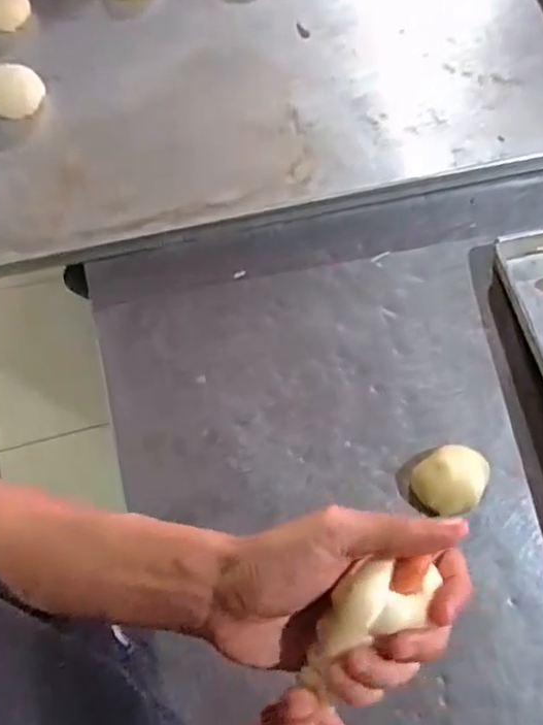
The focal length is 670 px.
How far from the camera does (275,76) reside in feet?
2.56

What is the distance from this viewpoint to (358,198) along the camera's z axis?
0.69m

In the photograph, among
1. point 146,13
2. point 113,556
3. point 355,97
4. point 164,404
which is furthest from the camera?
point 146,13

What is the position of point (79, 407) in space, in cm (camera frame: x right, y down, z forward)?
(-41.6, 10.4, 153.1)

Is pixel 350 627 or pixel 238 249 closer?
pixel 350 627

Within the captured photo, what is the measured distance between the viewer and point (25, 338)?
1.64 metres

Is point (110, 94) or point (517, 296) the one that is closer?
point (517, 296)

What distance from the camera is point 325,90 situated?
0.77 meters

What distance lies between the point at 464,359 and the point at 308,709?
1.318 ft

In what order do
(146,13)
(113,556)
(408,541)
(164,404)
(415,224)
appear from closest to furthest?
(408,541)
(113,556)
(164,404)
(415,224)
(146,13)

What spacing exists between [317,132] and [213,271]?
0.21 meters

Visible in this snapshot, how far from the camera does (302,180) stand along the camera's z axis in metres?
0.71

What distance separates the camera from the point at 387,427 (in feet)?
1.97

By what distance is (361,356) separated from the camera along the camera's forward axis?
2.089ft

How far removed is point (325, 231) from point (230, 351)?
158 millimetres

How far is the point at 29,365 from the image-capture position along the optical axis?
63.17 inches

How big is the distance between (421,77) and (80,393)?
1.05m

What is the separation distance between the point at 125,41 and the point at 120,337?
392mm

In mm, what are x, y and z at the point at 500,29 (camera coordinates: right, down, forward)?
(275, -396, 798)

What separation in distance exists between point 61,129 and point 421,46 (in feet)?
1.37

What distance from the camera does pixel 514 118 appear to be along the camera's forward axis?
0.73 m

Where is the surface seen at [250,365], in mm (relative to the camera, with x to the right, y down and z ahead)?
(-17, 4, 631)

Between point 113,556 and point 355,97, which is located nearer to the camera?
point 113,556
